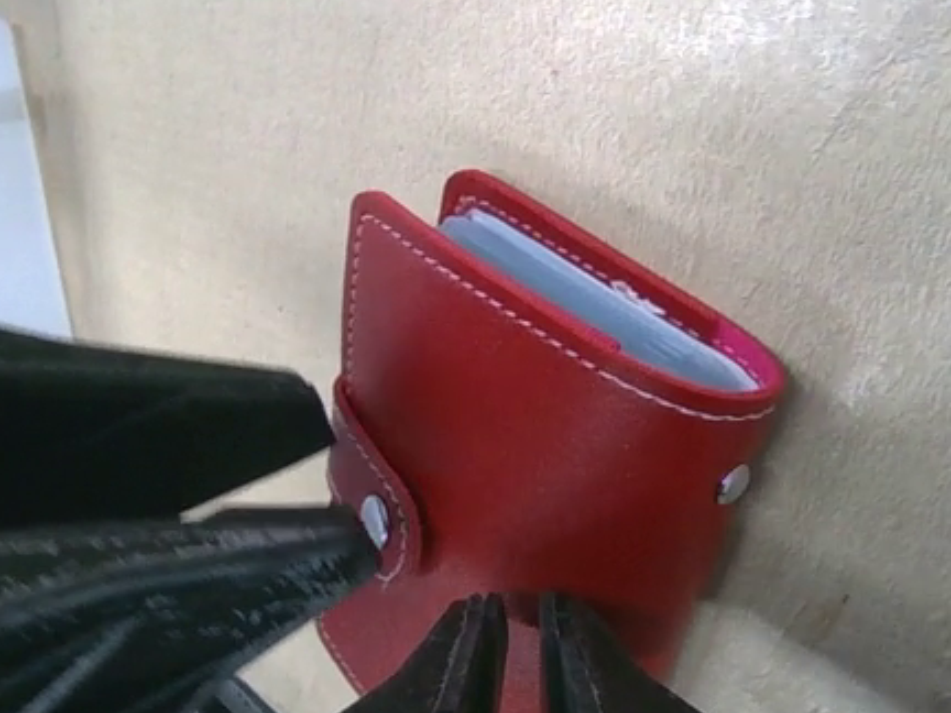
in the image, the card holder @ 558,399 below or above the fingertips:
Above.
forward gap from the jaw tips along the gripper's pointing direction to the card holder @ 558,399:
0.7 inches.
